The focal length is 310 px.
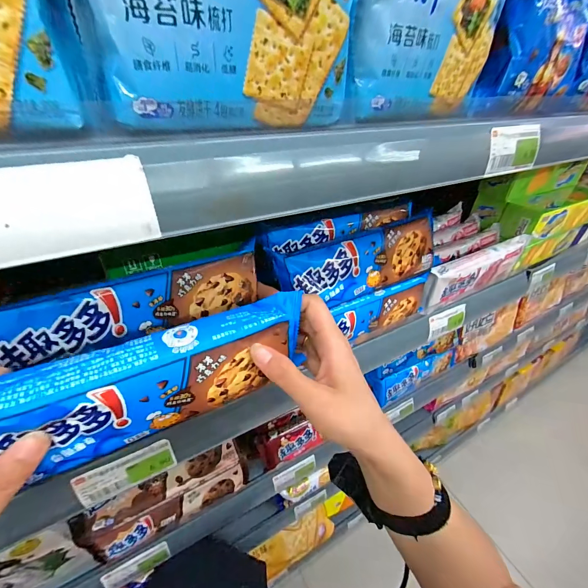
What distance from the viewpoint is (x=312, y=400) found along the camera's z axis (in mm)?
214

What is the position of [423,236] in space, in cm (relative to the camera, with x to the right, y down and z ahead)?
(15.6, -6.8, 37.5)

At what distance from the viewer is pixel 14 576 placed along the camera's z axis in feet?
1.08

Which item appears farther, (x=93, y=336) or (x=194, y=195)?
(x=93, y=336)

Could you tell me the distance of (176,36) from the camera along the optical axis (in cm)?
14.6

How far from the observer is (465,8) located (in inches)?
8.42

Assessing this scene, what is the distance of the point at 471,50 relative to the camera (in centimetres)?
23.4

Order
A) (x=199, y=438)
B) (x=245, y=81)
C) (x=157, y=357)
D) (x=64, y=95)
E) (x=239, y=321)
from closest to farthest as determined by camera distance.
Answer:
(x=64, y=95) < (x=245, y=81) < (x=157, y=357) < (x=239, y=321) < (x=199, y=438)

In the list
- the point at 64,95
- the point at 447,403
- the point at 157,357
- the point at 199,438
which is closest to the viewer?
the point at 64,95

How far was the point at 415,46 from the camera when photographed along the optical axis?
0.682 ft

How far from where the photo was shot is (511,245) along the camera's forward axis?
0.47 m

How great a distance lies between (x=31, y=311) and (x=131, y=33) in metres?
0.19

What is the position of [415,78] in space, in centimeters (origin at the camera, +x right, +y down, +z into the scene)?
(8.5, -14.9, 22.1)

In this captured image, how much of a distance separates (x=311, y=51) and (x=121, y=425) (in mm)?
249

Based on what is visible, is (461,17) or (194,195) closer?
(194,195)

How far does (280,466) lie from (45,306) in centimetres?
41.1

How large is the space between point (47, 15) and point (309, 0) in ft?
0.38

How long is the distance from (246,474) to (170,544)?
0.434 ft

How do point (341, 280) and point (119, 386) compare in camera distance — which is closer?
point (119, 386)

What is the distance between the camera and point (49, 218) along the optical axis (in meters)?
0.15

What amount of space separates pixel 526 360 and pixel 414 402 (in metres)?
0.68

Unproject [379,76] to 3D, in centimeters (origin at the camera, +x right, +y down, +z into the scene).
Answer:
(5.6, -14.0, 20.8)

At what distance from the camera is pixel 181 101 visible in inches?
6.31
